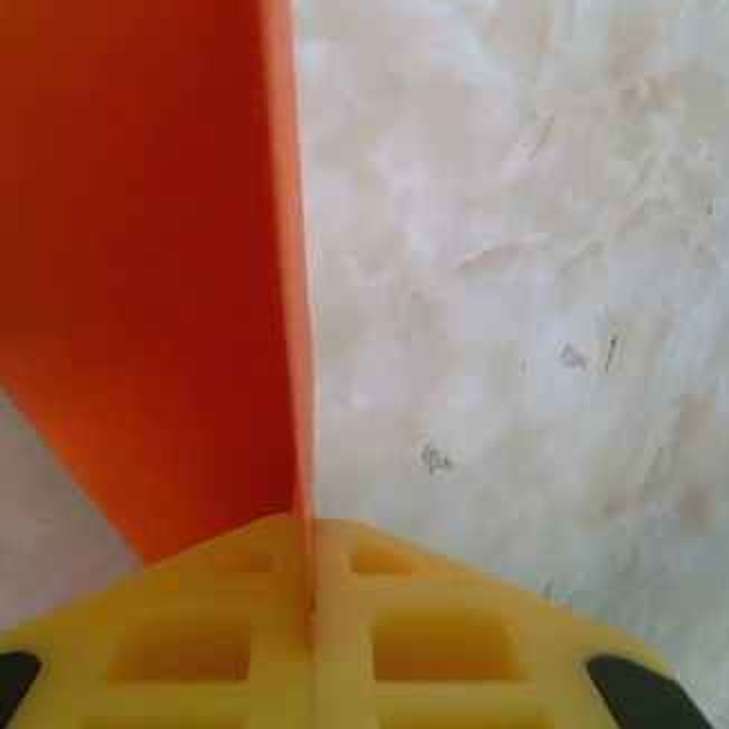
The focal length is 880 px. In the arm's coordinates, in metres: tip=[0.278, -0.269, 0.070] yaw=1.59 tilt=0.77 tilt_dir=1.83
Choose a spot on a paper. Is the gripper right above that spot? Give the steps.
Paper: at (79, 166)
Where the gripper would land: (80, 403)
Error right in the picture ≈ 0.002 m
Error up in the picture ≈ 0.035 m
Picture right, in the arm's axes = (cos(yaw), sin(yaw)) = (cos(1.59), sin(1.59)) = (-0.019, 1.000)
Picture up, in the arm's axes = (-sin(yaw), cos(yaw)) = (-1.000, -0.019)
Move = error right × picture right + error up × picture up = 0.002 × (-0.019, 1.000) + 0.035 × (-1.000, -0.019) = (-0.035, 0.001) m
Target = tip + move = (0.278, -0.269) + (-0.035, 0.001) = (0.243, -0.268) m
Distance to move = √((-0.035)² + 0.001²) = 0.035 m
Lined up (within 0.02 m)? 0.035 ≥ 0.02, so no
